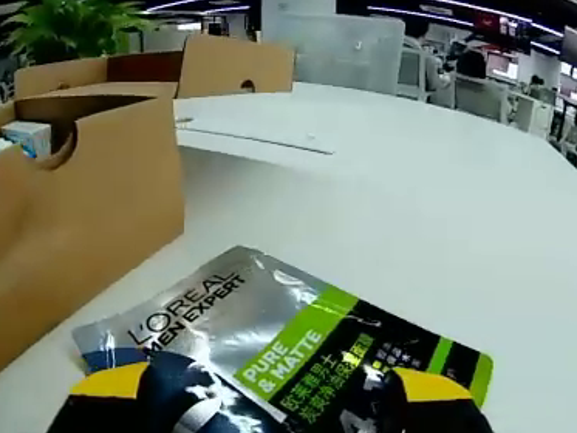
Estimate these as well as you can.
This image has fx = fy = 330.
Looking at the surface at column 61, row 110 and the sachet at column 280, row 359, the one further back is the surface at column 61, row 110.
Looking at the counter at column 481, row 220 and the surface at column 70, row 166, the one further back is the counter at column 481, row 220.
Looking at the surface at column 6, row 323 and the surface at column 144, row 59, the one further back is the surface at column 144, row 59.
